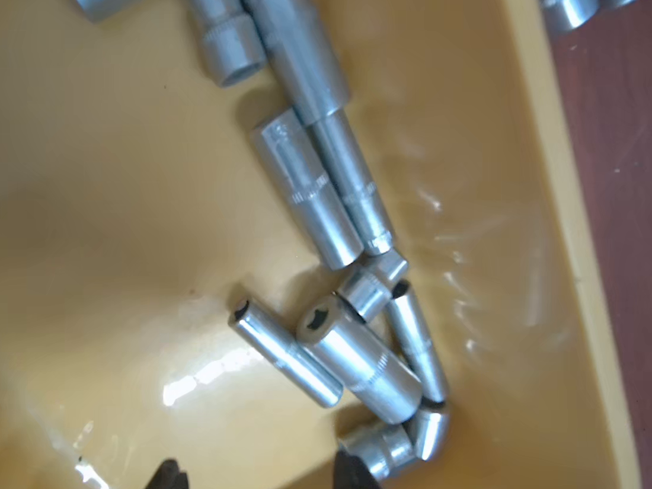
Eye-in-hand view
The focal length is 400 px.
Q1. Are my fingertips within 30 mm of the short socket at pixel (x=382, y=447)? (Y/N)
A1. N

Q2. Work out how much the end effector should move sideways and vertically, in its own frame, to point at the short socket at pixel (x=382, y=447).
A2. 44 mm right, 49 mm down

